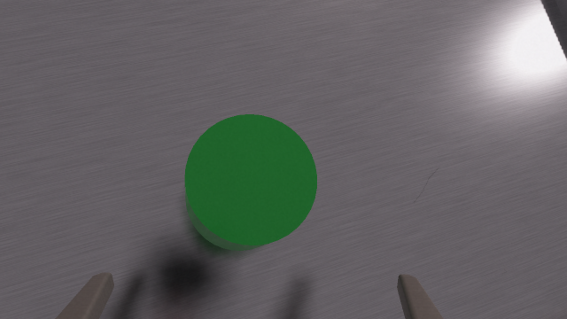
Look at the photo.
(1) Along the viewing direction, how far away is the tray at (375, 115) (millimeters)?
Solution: 184 millimeters
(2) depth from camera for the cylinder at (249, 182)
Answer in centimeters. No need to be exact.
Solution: 13 centimeters
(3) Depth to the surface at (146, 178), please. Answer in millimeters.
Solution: 161 millimeters
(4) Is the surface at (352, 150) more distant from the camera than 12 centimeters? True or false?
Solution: True
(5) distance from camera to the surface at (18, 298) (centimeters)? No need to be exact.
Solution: 14 centimeters
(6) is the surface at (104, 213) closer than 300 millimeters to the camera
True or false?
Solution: True
